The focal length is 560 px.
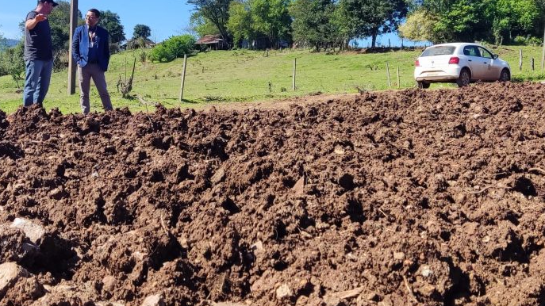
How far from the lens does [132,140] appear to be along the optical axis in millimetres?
5440

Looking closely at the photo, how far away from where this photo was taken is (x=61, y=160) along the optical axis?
15.6 feet

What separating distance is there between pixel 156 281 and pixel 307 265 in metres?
0.81

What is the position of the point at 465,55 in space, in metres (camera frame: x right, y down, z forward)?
(5.72, -2.93, 16.79)

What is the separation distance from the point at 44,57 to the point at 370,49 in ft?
149

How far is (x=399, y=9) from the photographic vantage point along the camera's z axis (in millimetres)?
56589

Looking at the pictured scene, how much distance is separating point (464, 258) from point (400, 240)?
1.15ft

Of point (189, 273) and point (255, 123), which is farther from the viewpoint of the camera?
point (255, 123)

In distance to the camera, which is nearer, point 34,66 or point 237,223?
point 237,223

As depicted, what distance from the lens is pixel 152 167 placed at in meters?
4.39

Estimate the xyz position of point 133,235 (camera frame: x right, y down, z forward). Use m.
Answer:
(-0.83, 0.49, 3.37)

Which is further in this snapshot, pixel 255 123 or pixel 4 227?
pixel 255 123

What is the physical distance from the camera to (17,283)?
286 cm

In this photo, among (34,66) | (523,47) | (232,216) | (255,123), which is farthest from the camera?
(523,47)

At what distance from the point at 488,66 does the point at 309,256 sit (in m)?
16.2

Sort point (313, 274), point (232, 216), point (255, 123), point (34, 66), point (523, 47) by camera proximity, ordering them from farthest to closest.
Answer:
1. point (523, 47)
2. point (34, 66)
3. point (255, 123)
4. point (232, 216)
5. point (313, 274)

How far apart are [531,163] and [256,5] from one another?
6848 centimetres

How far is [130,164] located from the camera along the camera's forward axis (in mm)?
4659

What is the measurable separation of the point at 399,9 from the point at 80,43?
5206 cm

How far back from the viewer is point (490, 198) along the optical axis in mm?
4059

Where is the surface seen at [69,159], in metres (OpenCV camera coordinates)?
(-1.77, 0.06, 4.84)

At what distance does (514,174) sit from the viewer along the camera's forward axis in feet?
14.8

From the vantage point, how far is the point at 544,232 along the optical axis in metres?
3.52
